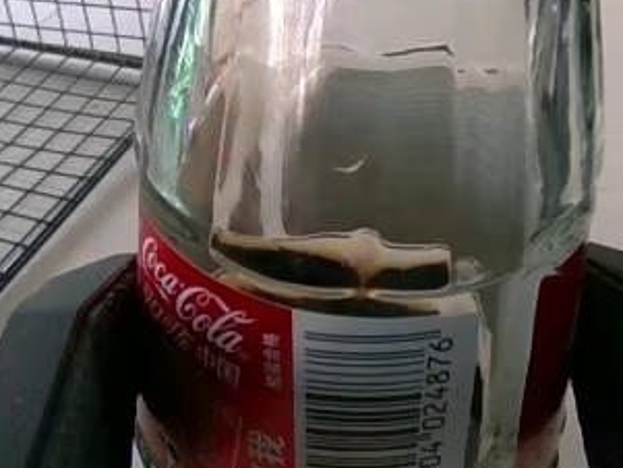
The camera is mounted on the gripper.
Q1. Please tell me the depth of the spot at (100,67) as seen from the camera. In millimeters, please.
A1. about 329 mm

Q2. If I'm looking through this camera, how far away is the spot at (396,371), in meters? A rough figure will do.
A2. about 0.07 m

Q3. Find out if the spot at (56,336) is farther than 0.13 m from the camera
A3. no

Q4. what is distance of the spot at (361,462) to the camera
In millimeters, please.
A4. about 75 mm

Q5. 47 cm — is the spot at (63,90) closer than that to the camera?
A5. yes

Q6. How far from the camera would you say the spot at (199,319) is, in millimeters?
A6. about 75 mm

